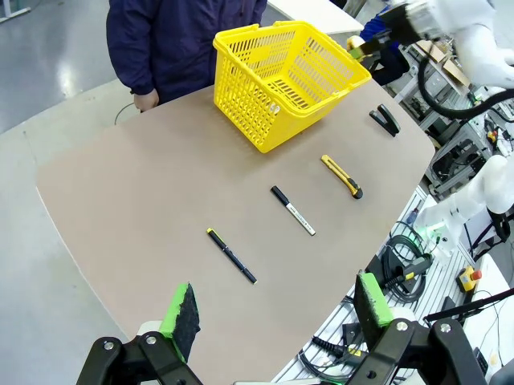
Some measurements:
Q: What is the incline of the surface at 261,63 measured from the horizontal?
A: about 84°
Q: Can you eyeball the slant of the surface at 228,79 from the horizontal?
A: about 82°
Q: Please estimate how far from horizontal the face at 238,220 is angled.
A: about 0°
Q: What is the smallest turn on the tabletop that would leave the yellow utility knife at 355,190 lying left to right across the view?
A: about 49°
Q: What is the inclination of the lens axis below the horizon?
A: about 55°
